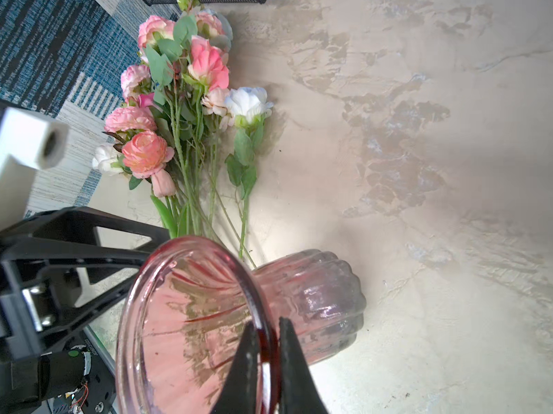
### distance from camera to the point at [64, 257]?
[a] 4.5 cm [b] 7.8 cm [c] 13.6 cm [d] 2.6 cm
[c] 13.6 cm

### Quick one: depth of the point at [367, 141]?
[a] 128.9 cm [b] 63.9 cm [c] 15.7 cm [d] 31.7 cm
[d] 31.7 cm

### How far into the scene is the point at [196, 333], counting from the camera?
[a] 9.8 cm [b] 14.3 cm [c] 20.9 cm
[b] 14.3 cm

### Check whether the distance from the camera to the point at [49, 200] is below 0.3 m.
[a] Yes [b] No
[b] No

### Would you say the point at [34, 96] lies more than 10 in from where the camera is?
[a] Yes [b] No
[a] Yes

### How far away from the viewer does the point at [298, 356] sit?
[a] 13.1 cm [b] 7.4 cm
[b] 7.4 cm

